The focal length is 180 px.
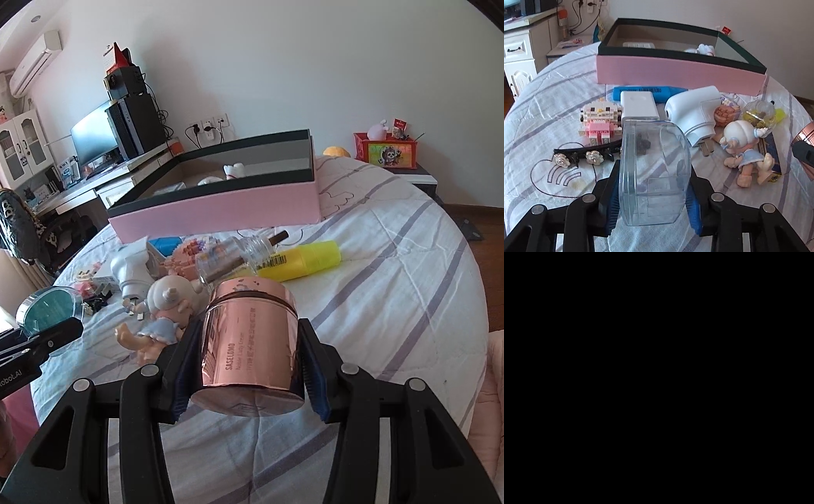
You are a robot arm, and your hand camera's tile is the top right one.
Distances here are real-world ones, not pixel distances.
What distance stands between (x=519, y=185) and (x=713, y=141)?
20.7cm

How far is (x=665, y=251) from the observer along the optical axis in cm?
10.2

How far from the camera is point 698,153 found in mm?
178

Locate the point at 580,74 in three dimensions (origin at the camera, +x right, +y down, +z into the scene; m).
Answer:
(-0.128, -0.083, 0.259)

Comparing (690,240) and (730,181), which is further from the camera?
(730,181)

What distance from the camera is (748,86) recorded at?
0.276 meters

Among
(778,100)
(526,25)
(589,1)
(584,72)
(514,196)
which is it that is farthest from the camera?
(589,1)

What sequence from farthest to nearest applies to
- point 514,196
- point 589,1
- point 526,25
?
point 589,1 → point 526,25 → point 514,196

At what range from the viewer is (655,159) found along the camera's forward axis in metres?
0.087

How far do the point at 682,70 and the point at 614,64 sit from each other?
0.099 meters

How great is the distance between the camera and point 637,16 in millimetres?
1206

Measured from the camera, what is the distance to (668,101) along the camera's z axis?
17.6 centimetres

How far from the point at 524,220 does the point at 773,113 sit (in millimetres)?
271

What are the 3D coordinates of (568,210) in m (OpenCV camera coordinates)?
(-0.039, 0.037, 0.063)

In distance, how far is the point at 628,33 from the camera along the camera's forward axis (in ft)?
1.325

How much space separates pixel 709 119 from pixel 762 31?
178.8 cm

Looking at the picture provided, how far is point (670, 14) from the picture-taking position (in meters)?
1.222

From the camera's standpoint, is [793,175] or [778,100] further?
[778,100]

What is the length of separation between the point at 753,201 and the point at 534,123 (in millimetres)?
251

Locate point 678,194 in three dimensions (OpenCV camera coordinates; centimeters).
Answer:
(1.1, 3.7, 9.0)

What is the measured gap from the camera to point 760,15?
4.050 ft

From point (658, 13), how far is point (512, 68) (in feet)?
3.826

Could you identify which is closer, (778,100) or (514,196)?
(514,196)
